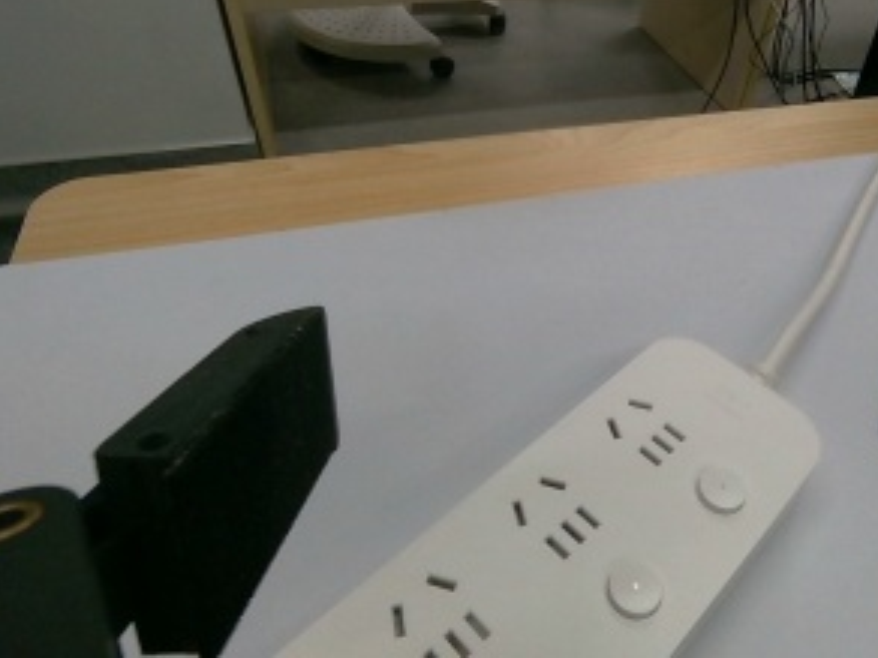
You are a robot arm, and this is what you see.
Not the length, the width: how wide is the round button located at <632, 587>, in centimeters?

1.4 cm

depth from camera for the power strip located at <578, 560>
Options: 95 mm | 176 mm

176 mm

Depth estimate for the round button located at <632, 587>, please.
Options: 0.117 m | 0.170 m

0.170 m

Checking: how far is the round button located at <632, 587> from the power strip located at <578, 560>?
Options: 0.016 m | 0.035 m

0.016 m

